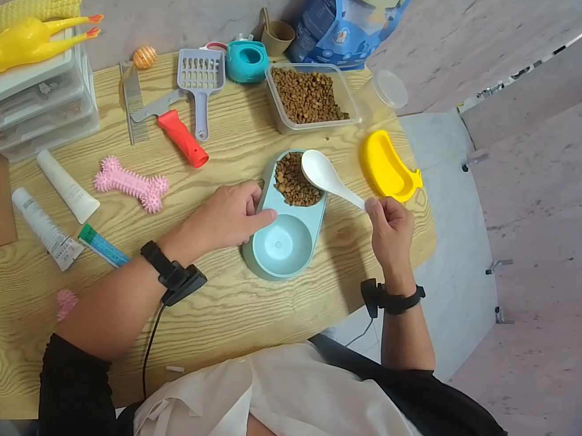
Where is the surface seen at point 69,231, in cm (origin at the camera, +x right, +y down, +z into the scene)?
(-33.2, 2.9, 31.7)

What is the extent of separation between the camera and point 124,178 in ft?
1.127

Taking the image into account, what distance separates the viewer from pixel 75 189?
12.42 inches

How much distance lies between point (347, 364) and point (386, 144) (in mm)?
457

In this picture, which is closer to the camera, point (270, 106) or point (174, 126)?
point (174, 126)

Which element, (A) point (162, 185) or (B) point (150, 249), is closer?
(B) point (150, 249)

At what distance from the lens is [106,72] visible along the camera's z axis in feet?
1.213

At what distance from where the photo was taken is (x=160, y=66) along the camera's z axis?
41.7 centimetres

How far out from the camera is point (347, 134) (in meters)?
0.547

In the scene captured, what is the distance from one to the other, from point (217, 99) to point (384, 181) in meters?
0.373

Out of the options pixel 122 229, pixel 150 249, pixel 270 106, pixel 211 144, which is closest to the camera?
pixel 150 249

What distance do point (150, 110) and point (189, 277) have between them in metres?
0.285

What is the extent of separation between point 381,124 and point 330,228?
0.287 m

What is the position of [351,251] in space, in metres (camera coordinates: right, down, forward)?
(0.116, 0.065, 0.512)

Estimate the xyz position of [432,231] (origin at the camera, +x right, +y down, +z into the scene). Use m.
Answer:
(0.352, 0.039, 0.614)

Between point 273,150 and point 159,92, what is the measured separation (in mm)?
231

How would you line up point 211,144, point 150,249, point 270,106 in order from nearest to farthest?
1. point 150,249
2. point 211,144
3. point 270,106

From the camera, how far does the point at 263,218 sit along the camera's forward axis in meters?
0.390

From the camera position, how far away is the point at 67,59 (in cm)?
19.1

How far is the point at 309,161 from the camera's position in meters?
0.407

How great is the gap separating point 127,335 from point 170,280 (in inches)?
3.81

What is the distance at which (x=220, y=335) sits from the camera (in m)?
0.399
